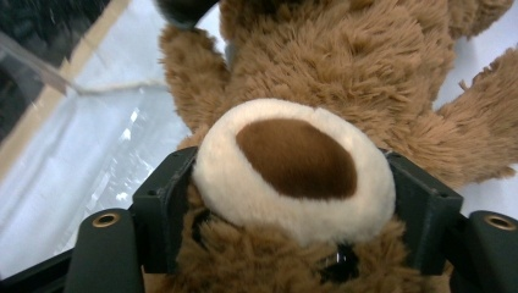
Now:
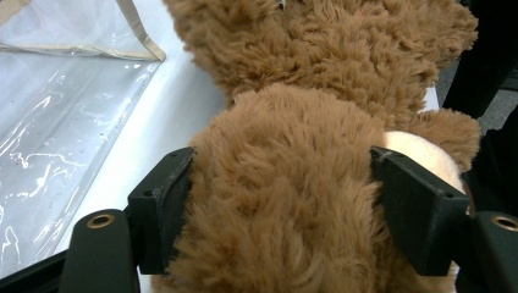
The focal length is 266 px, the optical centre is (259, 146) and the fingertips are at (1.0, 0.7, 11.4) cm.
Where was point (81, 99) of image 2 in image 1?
[156, 130]
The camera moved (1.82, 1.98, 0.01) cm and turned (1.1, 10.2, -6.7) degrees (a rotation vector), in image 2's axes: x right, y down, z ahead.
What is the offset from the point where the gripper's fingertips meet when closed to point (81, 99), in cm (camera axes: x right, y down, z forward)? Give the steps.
Match in image 1: (156, 130)
Lens distortion: small
Without the rotation = (156, 130) rotated by (-1.1, -10.2, 6.7) degrees = (100, 118)
Disparity in x = 100 - 81 = 19 px
Pixels from centre = 100 - 259 = -159 px
Depth = (focal length · move right - pixels from centre · move ahead) / disparity = (266 · 1.82 - (-159) · 0.01) / 19 = (484.12 - (-1.59)) / 19 = 485.71 / 19 = 25.6 cm
Right of the camera ≈ -17.3 cm
Down from the camera ≈ -4.6 cm
Offset = (right, down, depth) - fingertips = (-17.3, -4.6, 25.6) - (1.0, 0.7, 11.4) = (-18.3, -5.3, 14.2) cm
Is that point where the fingertips would close? no
